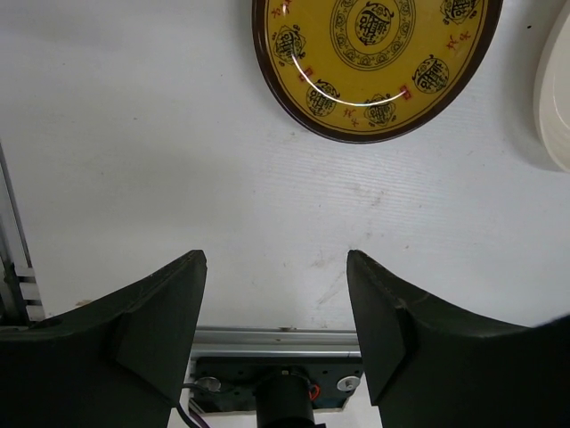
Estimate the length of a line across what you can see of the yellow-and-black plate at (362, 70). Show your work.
Real size ≈ 13.8 cm
Opposite edges: (263, 71), (474, 71)
Size in the image = 474 - 263 = 211 px
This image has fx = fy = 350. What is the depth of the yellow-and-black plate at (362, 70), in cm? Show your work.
Depth = focal length · real size / size in the image = 350 · 13.8 / 211 = 22.9 cm
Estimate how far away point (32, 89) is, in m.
0.219
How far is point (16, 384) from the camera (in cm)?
5.2
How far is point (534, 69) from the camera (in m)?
0.252
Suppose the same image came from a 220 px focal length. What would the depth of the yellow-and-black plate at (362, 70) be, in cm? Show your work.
Depth = focal length · real size / size in the image = 220 · 13.8 / 211 = 14.4 cm
